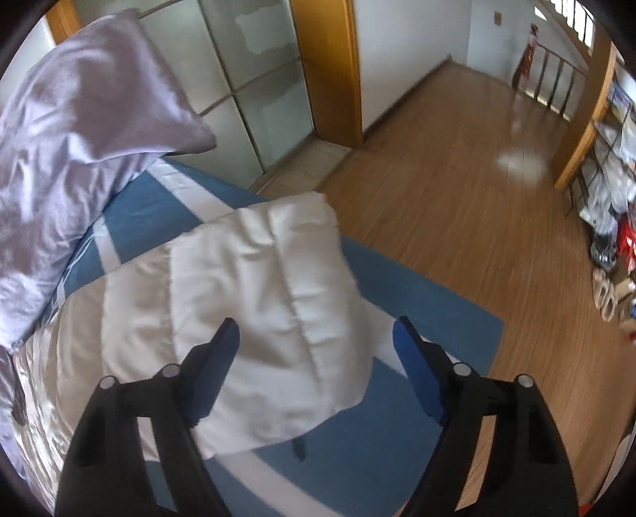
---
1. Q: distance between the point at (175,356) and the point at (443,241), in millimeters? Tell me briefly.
Close to 982mm.
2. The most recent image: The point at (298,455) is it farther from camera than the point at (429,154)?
No.
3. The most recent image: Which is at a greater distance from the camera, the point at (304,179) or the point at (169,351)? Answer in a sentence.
The point at (304,179) is the farther one.
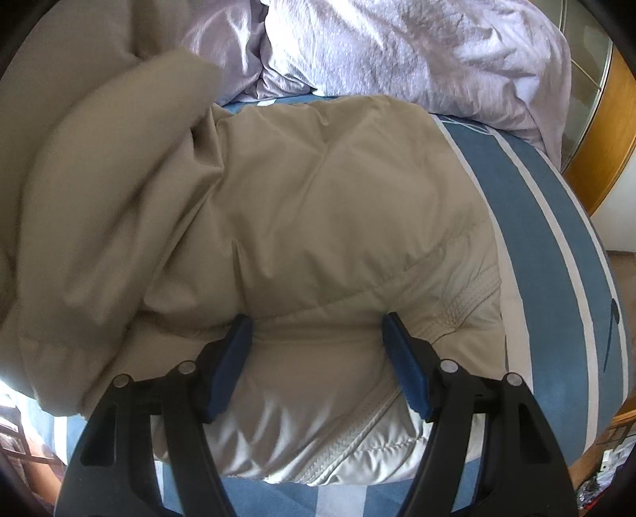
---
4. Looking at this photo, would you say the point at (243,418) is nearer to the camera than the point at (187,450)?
No.
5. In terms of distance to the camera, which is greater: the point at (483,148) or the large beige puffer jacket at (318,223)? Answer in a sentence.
The point at (483,148) is the farther one.
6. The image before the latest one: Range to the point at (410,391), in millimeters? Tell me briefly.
113mm or so.
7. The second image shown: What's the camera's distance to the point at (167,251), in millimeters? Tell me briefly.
Depth: 95mm.
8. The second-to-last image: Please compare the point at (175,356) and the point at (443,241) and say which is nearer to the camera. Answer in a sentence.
That would be the point at (175,356).
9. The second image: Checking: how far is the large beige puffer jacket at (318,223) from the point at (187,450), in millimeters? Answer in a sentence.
My estimate is 102mm.
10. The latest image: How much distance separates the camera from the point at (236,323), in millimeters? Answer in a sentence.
The depth is 103mm.
